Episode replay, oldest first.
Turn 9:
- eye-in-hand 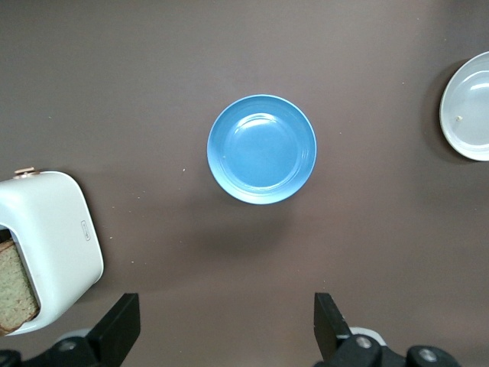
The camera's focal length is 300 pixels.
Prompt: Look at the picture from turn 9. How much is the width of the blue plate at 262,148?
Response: Just about 19.8 cm.

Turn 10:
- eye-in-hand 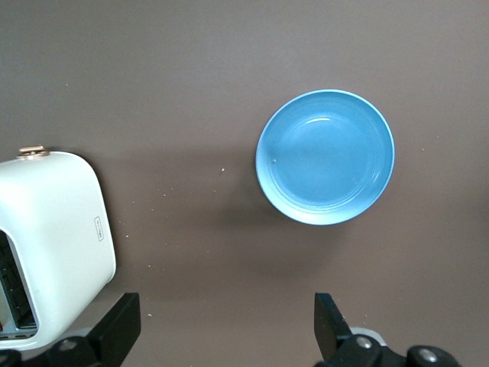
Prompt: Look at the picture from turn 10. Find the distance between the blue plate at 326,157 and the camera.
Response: The depth is 44.4 cm.

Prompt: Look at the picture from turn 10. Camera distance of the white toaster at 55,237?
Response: Depth: 35.0 cm.

